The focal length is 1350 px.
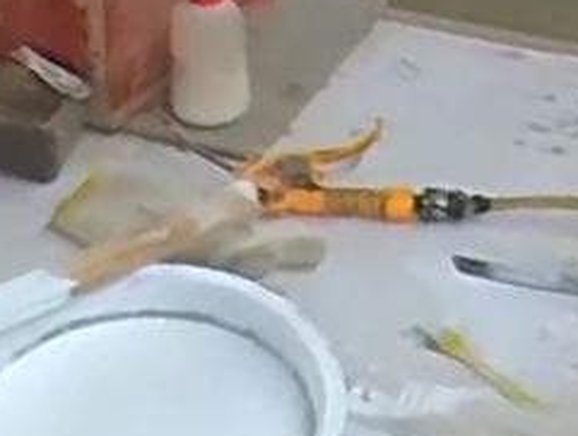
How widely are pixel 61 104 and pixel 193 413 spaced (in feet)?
1.176

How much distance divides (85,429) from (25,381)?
47mm

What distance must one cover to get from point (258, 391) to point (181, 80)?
0.376 metres

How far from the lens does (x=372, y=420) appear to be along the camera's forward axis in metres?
0.836

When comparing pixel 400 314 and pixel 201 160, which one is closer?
pixel 400 314

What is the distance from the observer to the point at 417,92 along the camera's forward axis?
1.134 metres

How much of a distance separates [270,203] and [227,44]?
0.465ft

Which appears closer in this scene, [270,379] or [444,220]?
[270,379]

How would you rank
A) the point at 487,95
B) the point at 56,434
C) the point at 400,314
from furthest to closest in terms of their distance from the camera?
the point at 487,95, the point at 400,314, the point at 56,434

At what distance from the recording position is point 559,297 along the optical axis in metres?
0.904

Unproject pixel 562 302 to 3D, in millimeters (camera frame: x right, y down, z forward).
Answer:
(184, 57, 904)

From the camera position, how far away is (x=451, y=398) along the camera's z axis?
0.840m

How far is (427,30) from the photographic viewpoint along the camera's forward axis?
1.201m

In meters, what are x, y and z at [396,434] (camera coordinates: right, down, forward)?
(0.063, 0.126, 0.796)

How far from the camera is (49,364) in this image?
2.575 ft

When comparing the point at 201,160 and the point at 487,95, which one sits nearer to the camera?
the point at 201,160

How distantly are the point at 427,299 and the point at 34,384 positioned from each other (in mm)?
275

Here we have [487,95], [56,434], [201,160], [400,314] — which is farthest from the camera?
[487,95]

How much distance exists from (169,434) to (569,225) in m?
0.351

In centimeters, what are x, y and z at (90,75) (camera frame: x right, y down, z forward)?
(-15.3, -10.9, 104.3)

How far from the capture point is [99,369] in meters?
0.787

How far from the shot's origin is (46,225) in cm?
99.0

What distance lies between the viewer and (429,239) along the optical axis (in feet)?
3.184
